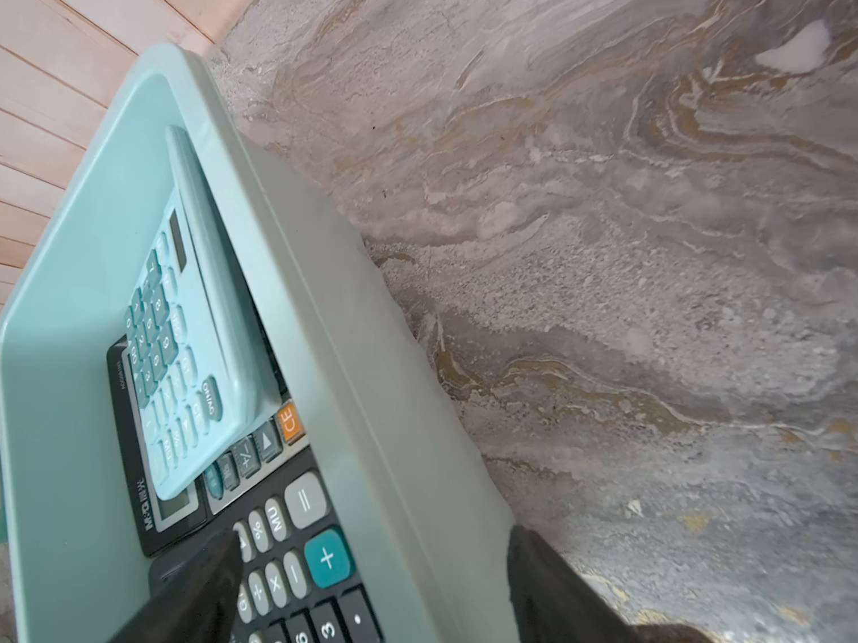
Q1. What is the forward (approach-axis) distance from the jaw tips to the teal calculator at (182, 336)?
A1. Approximately 9.7 cm.

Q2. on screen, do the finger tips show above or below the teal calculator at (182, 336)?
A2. Below.

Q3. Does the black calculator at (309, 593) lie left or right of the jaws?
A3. Left.

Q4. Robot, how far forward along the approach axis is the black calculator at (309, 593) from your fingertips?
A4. Approximately 3.5 cm.

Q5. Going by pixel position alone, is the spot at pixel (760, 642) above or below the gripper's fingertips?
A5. Below.

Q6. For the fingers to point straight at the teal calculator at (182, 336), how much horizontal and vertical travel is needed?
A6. Left: 9.3 cm, up: 0.7 cm.

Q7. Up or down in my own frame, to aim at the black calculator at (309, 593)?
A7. Down.

